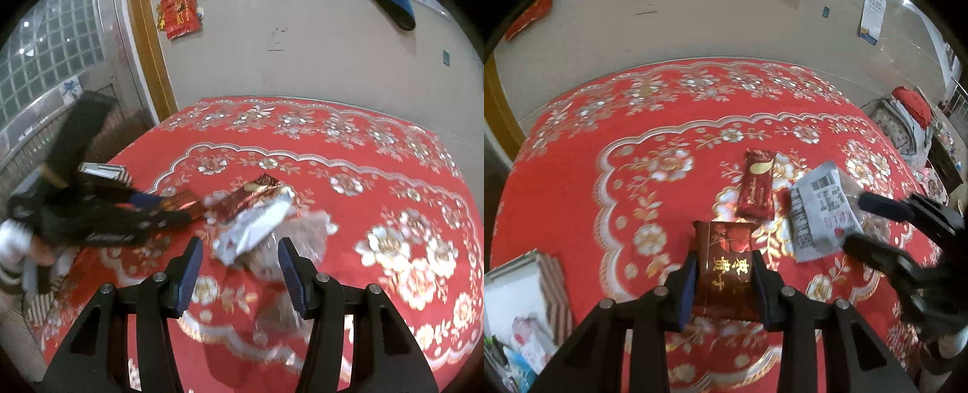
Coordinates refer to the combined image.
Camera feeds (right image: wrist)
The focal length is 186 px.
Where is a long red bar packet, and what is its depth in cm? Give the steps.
Position in the image: (756, 184)
Endpoints: (740, 183), (772, 187)
Size in pixels = √((772 − 740)² + (187 − 183)²) = 32 px
Actual size ≈ 3.0 cm
Depth = focal length × actual size ÷ size in pixels = 186 × 3.0 ÷ 32 = 17.4 cm
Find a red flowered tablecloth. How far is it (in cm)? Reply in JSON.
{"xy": [604, 187], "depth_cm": 16.1}
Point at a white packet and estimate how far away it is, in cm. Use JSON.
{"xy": [819, 208], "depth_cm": 13.7}
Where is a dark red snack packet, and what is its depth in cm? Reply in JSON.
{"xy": [726, 257], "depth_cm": 10.8}
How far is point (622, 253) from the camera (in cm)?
13.4
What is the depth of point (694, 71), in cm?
31.7
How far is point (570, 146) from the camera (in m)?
0.185
